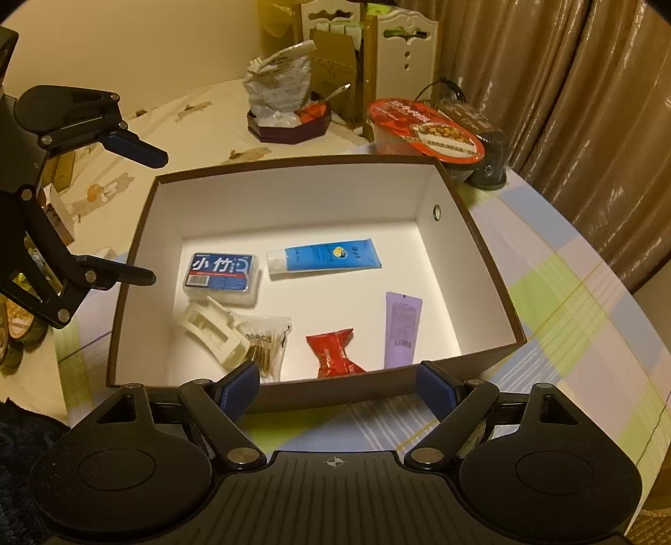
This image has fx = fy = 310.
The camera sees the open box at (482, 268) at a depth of 28 cm.
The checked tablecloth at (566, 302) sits 38 cm from the camera.
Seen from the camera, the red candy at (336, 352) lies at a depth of 30 cm.
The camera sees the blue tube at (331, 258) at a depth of 37 cm.
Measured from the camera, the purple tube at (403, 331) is 32 cm away.
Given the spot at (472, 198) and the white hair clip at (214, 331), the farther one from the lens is the spot at (472, 198).
